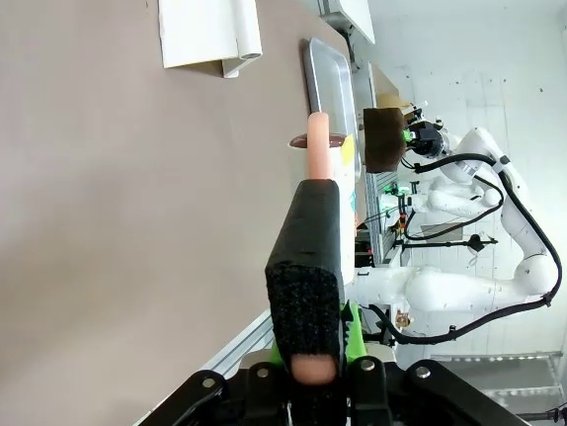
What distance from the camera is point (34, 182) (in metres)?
0.234

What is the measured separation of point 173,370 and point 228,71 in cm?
38.5

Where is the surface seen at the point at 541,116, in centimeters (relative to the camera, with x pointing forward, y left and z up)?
(319.2, -288.2, 115.2)

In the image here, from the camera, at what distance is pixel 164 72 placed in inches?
14.57

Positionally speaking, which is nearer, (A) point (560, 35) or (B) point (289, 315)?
(B) point (289, 315)

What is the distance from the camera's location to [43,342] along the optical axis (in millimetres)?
227

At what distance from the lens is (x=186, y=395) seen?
94mm

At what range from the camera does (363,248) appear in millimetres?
2322

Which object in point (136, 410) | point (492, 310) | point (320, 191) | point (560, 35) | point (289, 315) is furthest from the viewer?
point (560, 35)

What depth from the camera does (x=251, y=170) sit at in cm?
53.2

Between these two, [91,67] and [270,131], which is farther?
[270,131]

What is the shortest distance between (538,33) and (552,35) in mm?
178

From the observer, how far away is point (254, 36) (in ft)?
1.214

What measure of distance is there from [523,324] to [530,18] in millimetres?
3731

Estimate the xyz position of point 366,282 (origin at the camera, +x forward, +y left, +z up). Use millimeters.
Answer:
(1021, -247, -204)

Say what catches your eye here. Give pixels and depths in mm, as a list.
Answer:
- black foam sleeve (311, 250): 101 mm

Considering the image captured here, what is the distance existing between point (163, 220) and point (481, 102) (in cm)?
419.5

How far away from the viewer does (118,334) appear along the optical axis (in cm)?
29.8
